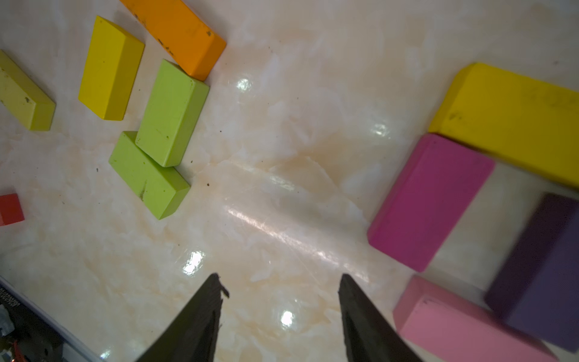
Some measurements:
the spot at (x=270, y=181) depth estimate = 13.7 centimeters
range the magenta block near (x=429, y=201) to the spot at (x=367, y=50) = 8.1 centimeters
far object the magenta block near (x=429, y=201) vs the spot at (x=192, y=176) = The spot at (x=192, y=176)
